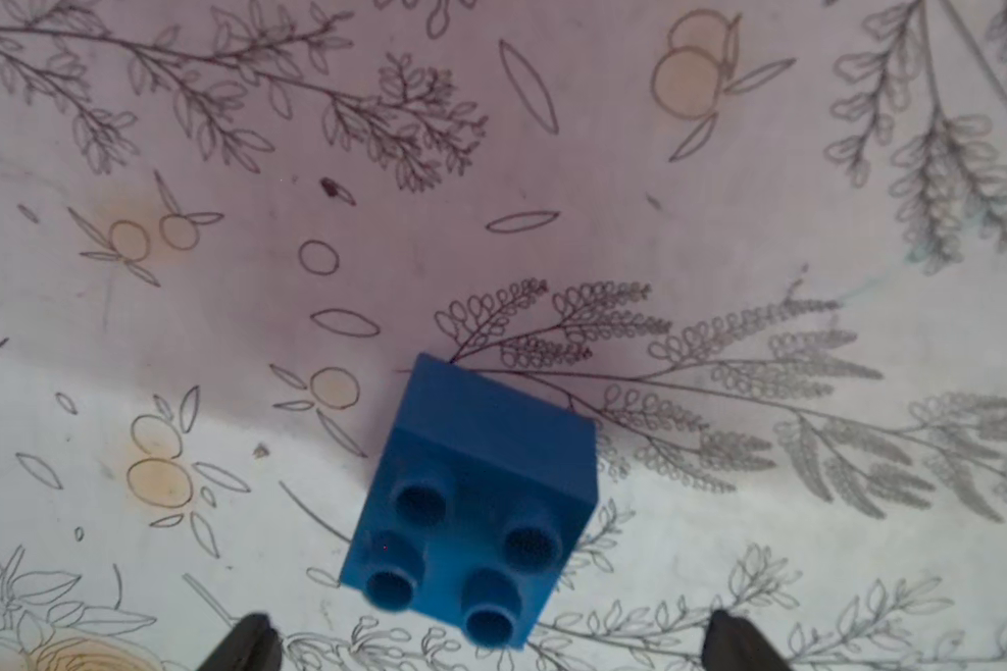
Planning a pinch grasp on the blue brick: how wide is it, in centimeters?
2.9
